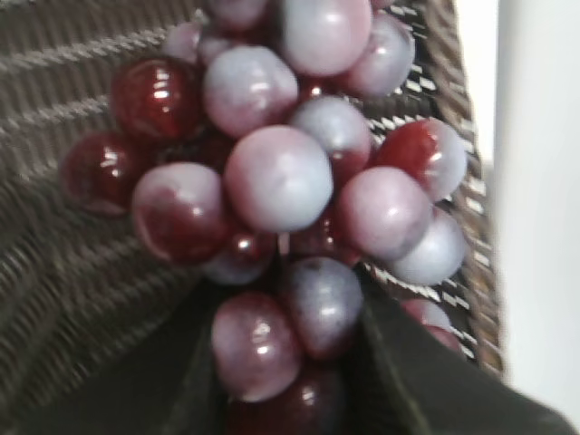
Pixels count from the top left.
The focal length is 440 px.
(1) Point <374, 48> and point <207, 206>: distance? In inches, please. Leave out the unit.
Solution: 1.8
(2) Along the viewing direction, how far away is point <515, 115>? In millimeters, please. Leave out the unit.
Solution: 293
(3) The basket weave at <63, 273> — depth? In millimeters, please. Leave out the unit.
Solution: 196
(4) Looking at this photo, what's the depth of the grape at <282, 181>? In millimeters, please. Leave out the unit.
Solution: 74
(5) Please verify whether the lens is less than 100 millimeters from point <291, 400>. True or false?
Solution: true
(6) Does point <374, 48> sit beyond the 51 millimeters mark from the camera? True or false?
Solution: true
